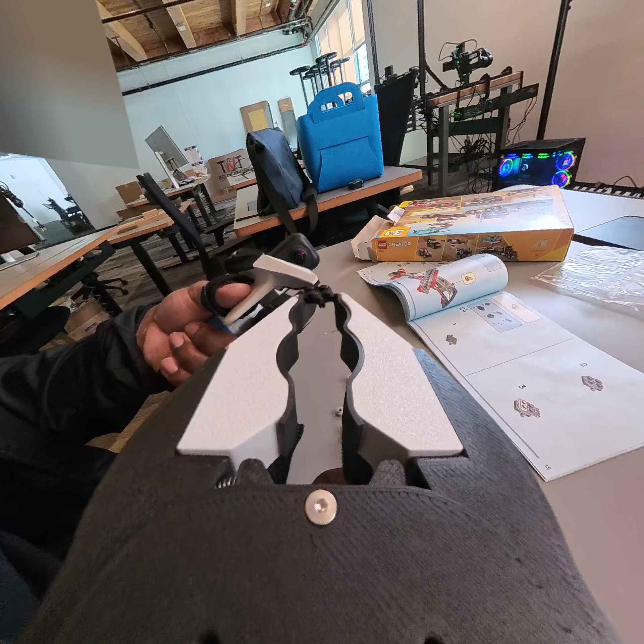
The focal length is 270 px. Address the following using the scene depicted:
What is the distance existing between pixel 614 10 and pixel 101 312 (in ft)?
14.233

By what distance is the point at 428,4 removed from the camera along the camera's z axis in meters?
3.019

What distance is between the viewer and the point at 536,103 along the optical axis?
228.4cm

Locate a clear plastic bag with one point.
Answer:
[599, 275]

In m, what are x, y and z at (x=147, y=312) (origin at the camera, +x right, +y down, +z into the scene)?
(-0.167, -0.009, 0.259)

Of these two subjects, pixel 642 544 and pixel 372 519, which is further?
pixel 642 544

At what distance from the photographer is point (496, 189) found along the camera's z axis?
7.641 ft

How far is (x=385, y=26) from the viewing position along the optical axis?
3513mm

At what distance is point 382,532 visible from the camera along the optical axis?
0.156 ft

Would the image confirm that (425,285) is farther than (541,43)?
No

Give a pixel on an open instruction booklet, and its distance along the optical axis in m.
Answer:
(505, 348), 0.271 m

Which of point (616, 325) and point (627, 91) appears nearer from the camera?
point (616, 325)

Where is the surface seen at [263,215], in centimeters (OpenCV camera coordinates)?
(-22.8, -41.6, 105.9)

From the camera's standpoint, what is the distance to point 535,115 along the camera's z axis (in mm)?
2306

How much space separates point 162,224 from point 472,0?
3573mm

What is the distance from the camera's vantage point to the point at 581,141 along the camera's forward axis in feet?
5.912

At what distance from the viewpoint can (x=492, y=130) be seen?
241.0cm

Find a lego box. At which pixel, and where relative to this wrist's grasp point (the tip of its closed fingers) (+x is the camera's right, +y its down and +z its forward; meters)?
(470, 230), offset (0.222, -0.121, 0.247)

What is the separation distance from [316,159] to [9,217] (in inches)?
73.10

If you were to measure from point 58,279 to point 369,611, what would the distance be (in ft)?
6.415
